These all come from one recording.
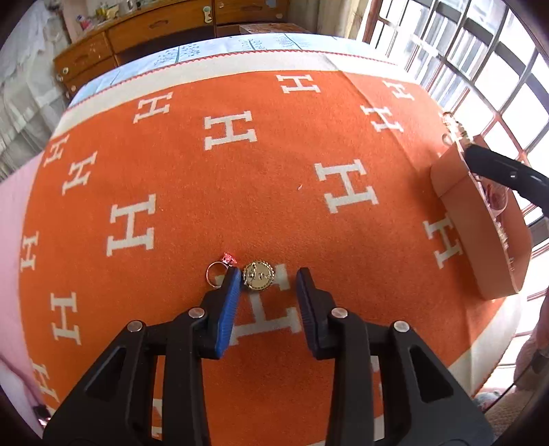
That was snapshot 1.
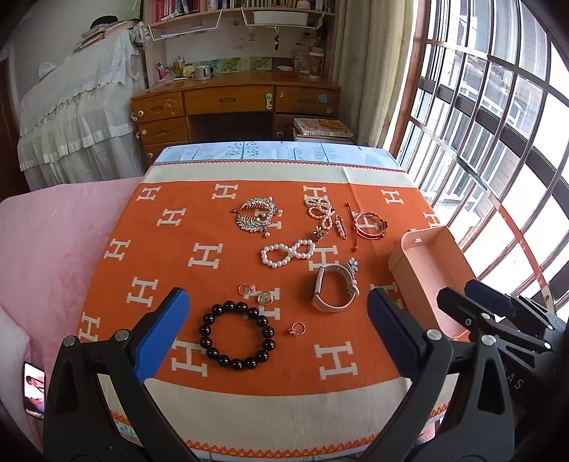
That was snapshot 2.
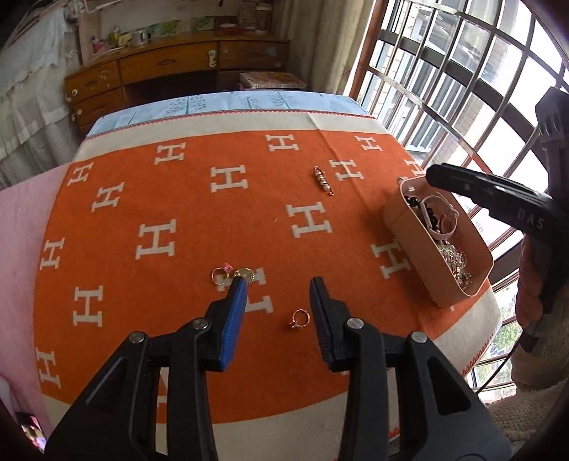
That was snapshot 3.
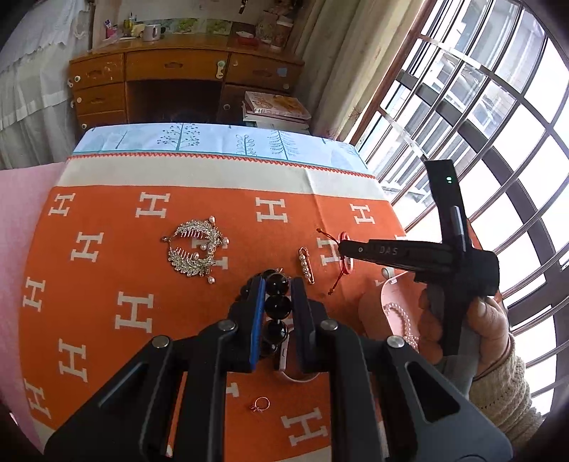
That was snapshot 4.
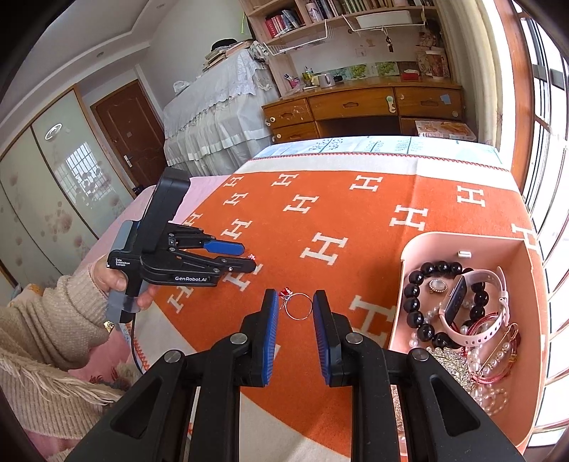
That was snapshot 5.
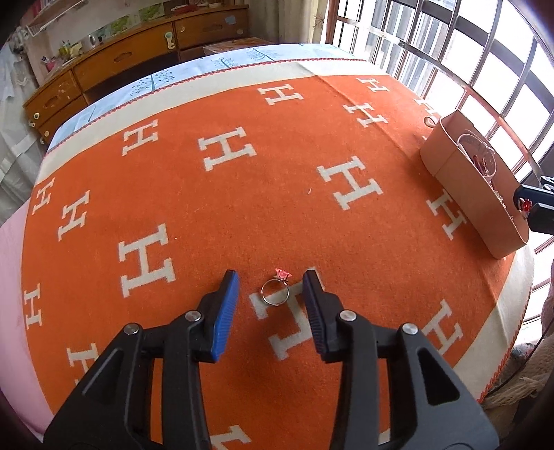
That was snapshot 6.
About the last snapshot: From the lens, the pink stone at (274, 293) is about 12.4 cm away.
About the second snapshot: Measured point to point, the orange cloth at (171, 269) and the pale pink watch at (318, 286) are 20.9 cm apart.
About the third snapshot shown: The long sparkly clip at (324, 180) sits 28.4 cm from the camera.
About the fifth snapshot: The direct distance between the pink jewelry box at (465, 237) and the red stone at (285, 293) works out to 19.4 cm.
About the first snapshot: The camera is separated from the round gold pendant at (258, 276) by 12.5 cm.
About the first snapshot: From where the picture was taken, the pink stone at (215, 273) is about 12.8 cm away.
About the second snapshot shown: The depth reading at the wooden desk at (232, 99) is 100.3 cm.
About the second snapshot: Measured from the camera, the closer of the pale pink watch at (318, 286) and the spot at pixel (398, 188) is the pale pink watch at (318, 286).
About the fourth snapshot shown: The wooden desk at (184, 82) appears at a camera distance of 81.2 cm.
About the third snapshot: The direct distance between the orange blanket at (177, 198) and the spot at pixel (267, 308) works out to 16.5 cm.
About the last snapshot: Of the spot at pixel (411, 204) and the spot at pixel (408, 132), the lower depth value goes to the spot at pixel (411, 204).
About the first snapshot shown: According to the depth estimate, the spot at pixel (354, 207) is 15.2 cm from the camera.
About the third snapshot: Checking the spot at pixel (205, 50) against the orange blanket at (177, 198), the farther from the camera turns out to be the spot at pixel (205, 50).
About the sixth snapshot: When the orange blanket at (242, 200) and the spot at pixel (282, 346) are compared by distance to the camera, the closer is the spot at pixel (282, 346).
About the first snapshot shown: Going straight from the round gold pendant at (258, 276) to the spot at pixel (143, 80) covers 31.5 cm.
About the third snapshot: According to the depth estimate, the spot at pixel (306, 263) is 21.9 cm from the camera.
